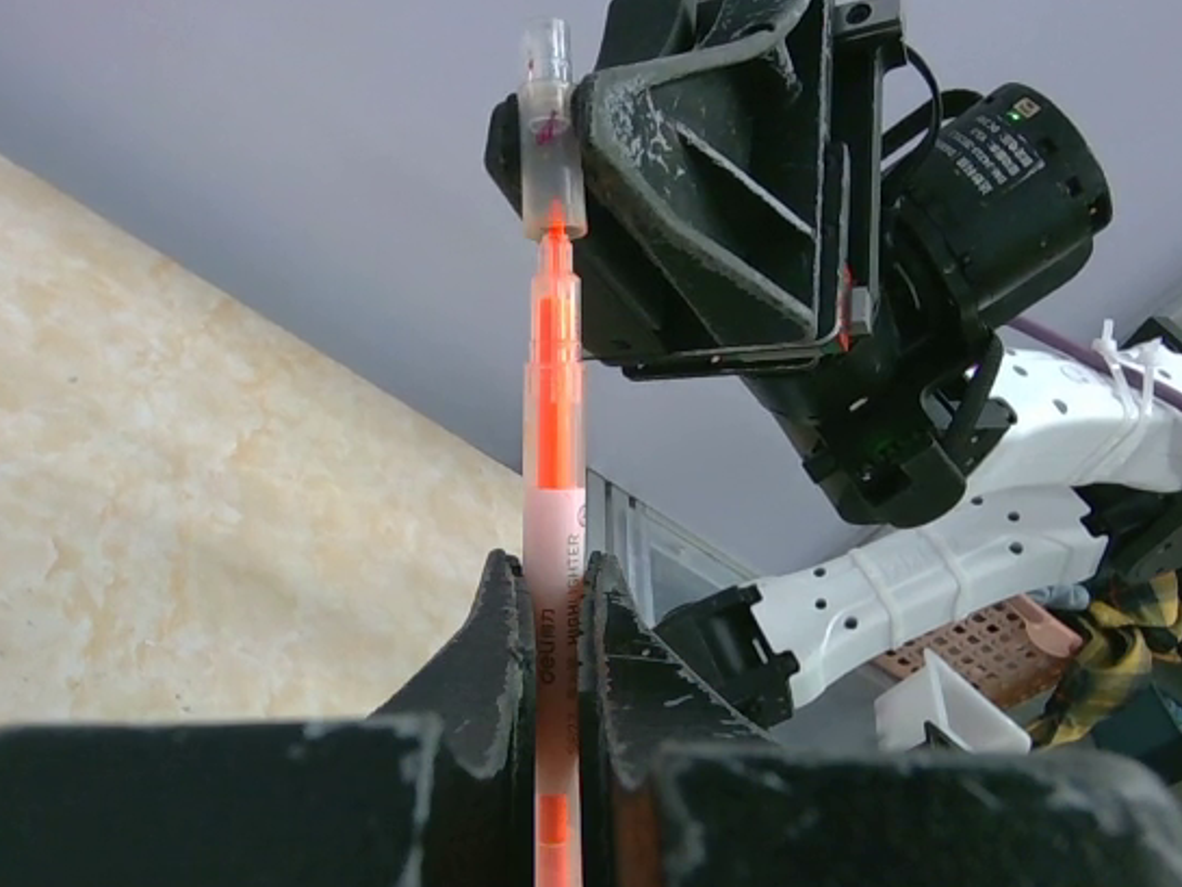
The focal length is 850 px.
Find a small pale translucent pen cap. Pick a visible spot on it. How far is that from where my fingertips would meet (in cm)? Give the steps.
Where the fingertips would meet: at (565, 574), depth: about 14.9 cm
Small pale translucent pen cap: at (551, 161), depth: about 12.7 cm
Forward = object depth - fingertip depth = 12.7 - 14.9 = -2.2 cm
Right of the fingertips: about -0.2 cm
Down from the fingertips: about -6.5 cm
Straight-line distance = sqrt(forward^2 + right^2 + down^2) = sqrt((-2.2)^2 + (-0.2)^2 + (-6.5)^2) = 6.9 cm
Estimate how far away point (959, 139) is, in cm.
25.9
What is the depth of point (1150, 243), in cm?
66.4
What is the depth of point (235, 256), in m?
0.683
